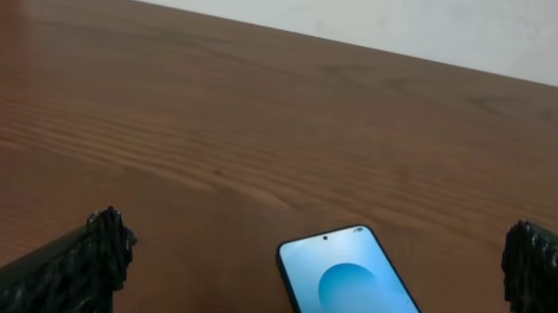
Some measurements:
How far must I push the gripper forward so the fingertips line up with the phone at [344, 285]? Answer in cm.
11.0 cm.
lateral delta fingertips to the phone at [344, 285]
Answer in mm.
19 mm to the right.
